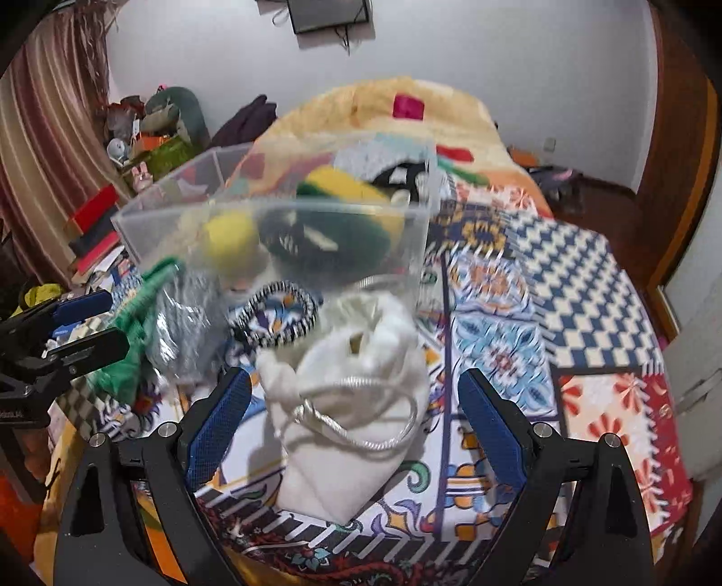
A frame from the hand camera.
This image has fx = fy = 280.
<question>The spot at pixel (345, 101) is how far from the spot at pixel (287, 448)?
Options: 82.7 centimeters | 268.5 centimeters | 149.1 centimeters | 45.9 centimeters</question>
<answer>82.7 centimeters</answer>
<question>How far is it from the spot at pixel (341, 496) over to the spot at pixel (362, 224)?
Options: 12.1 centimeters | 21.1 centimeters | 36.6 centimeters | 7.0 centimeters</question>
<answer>12.1 centimeters</answer>
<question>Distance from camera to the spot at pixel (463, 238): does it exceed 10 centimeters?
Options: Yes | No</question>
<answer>Yes</answer>
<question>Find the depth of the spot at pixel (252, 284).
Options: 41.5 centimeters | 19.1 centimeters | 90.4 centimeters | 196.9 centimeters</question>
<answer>19.1 centimeters</answer>
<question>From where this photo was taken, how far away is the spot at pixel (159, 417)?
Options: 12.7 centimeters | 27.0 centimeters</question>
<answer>12.7 centimeters</answer>
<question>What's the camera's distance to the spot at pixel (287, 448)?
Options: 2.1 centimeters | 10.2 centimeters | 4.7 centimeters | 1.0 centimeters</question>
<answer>10.2 centimeters</answer>
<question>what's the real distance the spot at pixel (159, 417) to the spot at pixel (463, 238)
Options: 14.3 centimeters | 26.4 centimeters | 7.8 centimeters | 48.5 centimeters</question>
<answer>26.4 centimeters</answer>
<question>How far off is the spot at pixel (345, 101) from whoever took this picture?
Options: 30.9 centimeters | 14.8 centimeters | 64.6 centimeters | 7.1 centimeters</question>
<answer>64.6 centimeters</answer>
